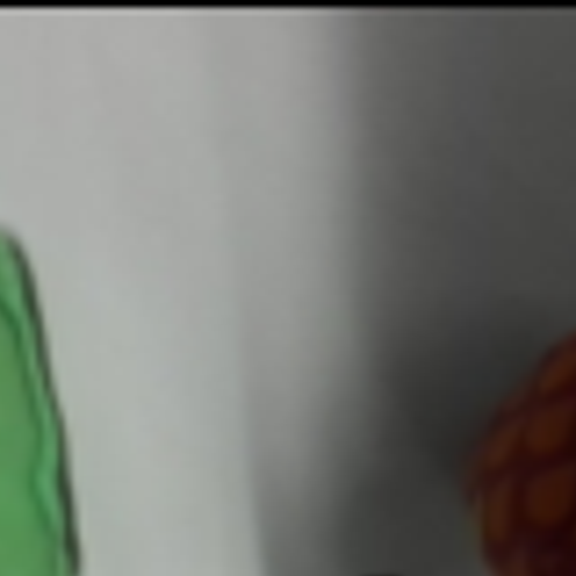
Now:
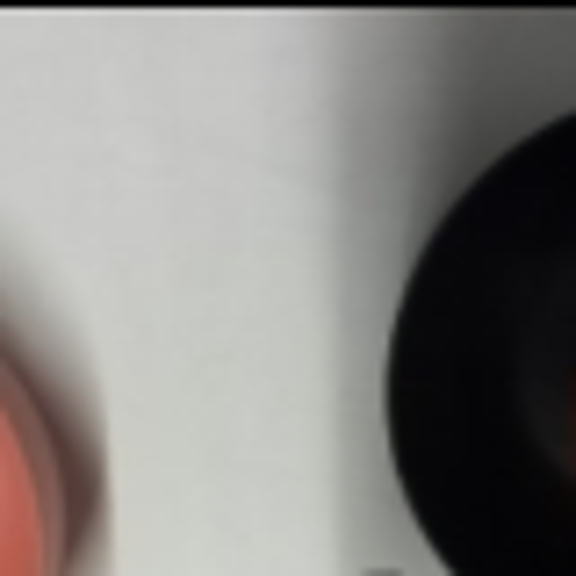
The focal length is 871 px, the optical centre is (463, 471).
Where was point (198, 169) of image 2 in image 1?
out of view
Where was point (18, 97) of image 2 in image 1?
out of view
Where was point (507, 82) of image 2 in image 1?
out of view
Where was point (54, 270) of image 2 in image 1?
out of view
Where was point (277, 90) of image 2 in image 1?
out of view
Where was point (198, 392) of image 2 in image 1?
out of view
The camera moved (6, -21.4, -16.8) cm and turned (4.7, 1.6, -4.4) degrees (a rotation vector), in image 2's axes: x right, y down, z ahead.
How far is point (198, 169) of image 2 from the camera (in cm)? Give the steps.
Match in image 1: out of view, so can't triangulate
Depth ≈ 30.4 cm
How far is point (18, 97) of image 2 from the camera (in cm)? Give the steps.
Match in image 1: out of view, so can't triangulate
Depth ≈ 29.9 cm
